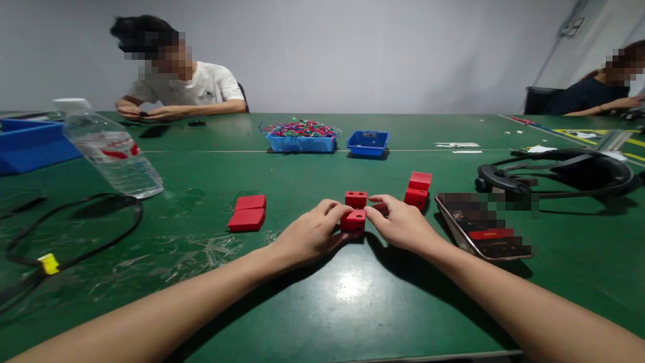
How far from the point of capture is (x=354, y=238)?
1.108ft

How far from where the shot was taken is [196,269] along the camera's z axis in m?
0.33

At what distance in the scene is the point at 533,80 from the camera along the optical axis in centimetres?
253.6

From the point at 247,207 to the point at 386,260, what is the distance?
0.26 metres

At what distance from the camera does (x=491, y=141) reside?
2.411 feet

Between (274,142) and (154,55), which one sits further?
(154,55)

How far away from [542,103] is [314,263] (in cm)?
228.2

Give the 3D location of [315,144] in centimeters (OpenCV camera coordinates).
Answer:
(-1.5, -14.4, 68.9)

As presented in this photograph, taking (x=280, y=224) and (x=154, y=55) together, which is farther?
(x=154, y=55)

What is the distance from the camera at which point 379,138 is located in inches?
27.95

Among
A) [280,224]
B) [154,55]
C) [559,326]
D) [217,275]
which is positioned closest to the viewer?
[559,326]

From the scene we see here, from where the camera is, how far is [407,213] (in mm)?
292

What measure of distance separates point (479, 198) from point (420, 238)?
24.4cm

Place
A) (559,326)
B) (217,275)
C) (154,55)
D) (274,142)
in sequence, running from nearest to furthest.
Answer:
1. (559,326)
2. (217,275)
3. (274,142)
4. (154,55)

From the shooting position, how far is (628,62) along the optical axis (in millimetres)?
1161

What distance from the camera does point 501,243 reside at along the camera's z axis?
26.6cm

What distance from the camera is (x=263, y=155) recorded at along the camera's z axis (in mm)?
697

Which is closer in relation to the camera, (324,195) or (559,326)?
(559,326)

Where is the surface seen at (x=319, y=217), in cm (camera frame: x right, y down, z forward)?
(-0.1, 6.6, 31.6)

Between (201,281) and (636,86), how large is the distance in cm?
407.4

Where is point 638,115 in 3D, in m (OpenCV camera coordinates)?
(1.881, -0.525, 1.048)

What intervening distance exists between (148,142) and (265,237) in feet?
2.48

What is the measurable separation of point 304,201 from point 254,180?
16.2cm
